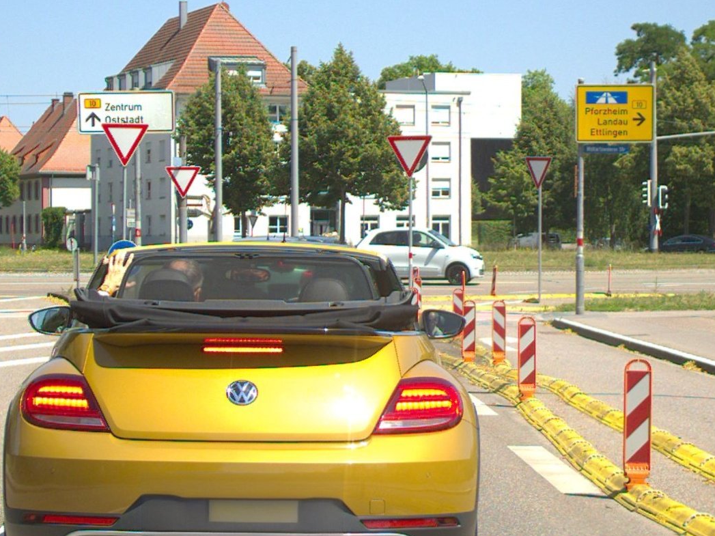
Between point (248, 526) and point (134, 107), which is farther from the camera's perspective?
point (134, 107)

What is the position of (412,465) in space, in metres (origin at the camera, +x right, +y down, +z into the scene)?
(0.19, 0.68, 8.14)

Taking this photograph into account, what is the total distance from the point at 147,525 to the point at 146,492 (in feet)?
0.39

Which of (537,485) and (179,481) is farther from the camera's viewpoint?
(537,485)

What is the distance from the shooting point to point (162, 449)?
811cm

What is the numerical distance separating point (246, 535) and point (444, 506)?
80cm

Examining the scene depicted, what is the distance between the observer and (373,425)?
8.86m

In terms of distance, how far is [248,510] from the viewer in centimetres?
806

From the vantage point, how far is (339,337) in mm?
8516

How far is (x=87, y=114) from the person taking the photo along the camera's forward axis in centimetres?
4406

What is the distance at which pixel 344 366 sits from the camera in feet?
27.5

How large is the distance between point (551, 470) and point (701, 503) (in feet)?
5.71

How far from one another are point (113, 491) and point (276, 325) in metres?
0.94

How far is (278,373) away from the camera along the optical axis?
8.30 metres

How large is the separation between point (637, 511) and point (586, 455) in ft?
9.07

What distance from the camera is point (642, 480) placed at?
45.8 ft

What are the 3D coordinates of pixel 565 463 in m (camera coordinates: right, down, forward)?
(1.36, 1.27, 15.36)

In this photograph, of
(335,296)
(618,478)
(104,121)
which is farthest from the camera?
(104,121)

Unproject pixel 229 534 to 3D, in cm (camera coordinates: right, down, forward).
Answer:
(-44, 91, 800)

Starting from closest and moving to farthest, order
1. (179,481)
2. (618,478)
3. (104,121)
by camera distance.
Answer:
(179,481) < (618,478) < (104,121)

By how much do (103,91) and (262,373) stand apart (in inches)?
1439

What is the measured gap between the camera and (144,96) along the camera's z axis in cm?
4445

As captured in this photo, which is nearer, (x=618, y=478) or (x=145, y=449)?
(x=145, y=449)
